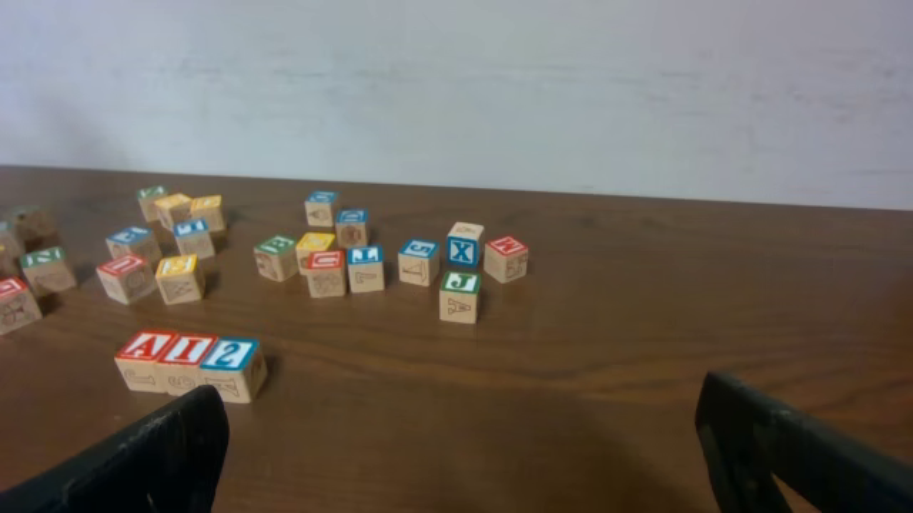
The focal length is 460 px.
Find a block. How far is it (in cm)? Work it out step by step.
Position in the image: (233, 368)
Opposite edges: (212, 350), (260, 386)
Span in the image = sqrt((260 - 212)^2 + (386 - 350)^2) = 60 px
Actual span ≈ 4.0 cm
Depth = focal length * actual span / span in the image = 460 * 4.0 / 60 = 30.7 cm
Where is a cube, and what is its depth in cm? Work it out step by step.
Position in the image: (505, 250)
Opposite edges: (506, 237), (506, 282)
Span in the image = 282 - 237 = 45 px
Actual span ≈ 4.3 cm
Depth = focal length * actual span / span in the image = 460 * 4.3 / 45 = 44.0 cm
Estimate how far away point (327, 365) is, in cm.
33.9
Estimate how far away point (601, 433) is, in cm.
29.1
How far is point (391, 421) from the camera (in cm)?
29.8
